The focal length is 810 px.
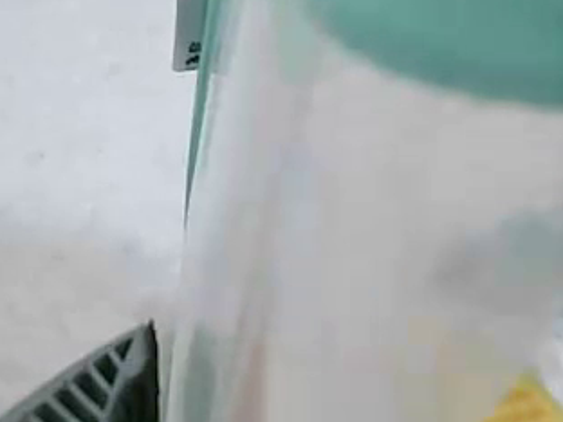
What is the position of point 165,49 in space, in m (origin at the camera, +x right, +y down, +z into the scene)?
(-0.053, -0.074, 0.367)

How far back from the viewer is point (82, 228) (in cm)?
29.3

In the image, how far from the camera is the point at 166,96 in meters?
0.35

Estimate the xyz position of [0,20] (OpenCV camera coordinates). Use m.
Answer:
(-0.129, -0.088, 0.364)

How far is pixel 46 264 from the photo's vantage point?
0.28 m

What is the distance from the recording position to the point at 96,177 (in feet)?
1.02

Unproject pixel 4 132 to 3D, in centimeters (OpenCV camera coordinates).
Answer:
(-11.1, -3.1, 31.8)

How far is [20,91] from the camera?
33.5 centimetres

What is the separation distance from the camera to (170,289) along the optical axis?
28.1cm

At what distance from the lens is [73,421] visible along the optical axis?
0.367 feet

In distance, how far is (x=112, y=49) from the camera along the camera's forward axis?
363 millimetres

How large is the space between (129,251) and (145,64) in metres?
0.11

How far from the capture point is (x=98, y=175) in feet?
1.02
